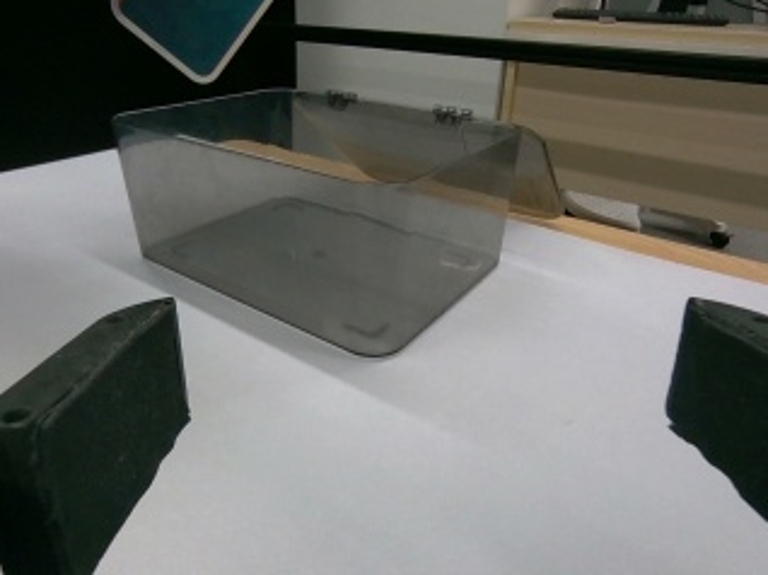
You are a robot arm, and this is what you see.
- camera range to the box: 254mm
- estimated width of the box: 254mm
